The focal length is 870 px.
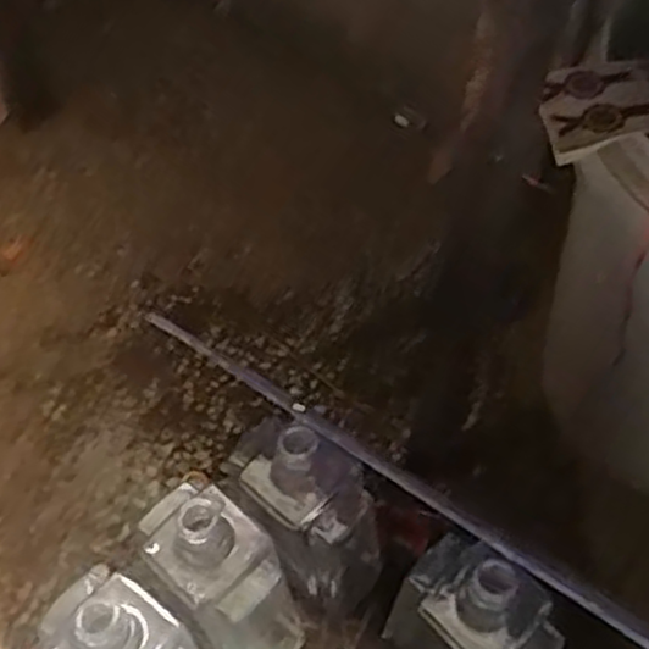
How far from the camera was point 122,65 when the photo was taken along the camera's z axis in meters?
1.247

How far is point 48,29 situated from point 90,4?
0.258 feet

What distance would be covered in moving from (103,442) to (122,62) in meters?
0.622

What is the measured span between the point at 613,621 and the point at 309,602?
261 millimetres

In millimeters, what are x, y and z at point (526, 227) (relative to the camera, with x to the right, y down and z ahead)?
(245, -118, 1049)

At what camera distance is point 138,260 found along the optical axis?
3.278ft

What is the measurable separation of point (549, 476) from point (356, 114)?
1.741 ft

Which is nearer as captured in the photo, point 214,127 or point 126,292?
point 126,292

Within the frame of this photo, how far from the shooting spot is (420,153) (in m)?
1.076

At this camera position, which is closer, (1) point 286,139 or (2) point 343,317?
(2) point 343,317

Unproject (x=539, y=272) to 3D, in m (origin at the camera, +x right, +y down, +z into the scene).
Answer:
(0.266, -0.064, 1.067)

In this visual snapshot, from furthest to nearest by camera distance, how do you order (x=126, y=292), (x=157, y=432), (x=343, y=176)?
(x=343, y=176)
(x=126, y=292)
(x=157, y=432)

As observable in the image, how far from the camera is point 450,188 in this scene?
1.086m

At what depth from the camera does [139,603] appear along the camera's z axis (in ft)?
1.635

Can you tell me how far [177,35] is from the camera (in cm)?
119.5

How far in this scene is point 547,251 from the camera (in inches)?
41.18

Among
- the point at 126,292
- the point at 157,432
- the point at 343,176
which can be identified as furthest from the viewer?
the point at 343,176

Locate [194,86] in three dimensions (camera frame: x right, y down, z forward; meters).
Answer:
(-0.178, -0.327, 1.207)

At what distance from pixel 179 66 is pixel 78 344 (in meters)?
0.482

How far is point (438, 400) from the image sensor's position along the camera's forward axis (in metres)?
0.887

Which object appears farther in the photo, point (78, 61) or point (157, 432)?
point (78, 61)

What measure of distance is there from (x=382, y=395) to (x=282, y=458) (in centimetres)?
40.3

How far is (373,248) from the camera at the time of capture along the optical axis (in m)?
1.182
